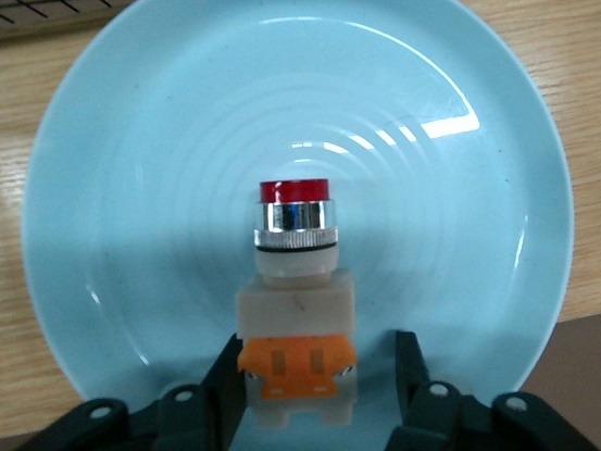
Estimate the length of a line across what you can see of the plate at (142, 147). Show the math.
Physical size: about 19.4 cm
Edge pixels: (24, 201), (572, 201)
Size in pixels = 572 - 24 = 548 px
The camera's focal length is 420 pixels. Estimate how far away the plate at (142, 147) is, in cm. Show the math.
Depth = focal length * physical size / size in pixels = 420 * 19.4 / 548 = 14.9 cm
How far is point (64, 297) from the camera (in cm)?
14.7
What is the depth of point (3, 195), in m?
0.168
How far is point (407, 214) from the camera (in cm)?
16.5
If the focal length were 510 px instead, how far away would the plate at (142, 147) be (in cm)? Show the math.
Depth = focal length * physical size / size in pixels = 510 * 19.4 / 548 = 18.1 cm
